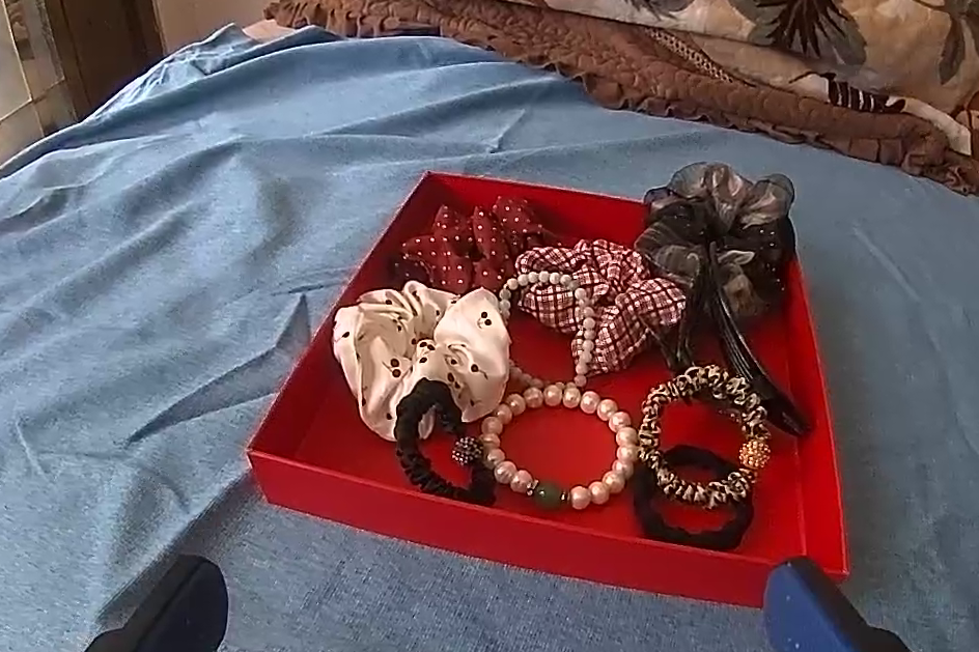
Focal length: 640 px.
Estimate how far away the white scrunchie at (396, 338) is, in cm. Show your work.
True size ≈ 7.4 cm
Opposite edges: (344, 375), (507, 335)
Size in pixels = √((507 − 344)² + (375 − 335)²) = 168 px
Depth = focal length × true size ÷ size in pixels = 640 × 7.4 ÷ 168 = 28.2 cm
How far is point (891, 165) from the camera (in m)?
0.533
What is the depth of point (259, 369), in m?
0.314
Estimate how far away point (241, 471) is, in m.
0.264
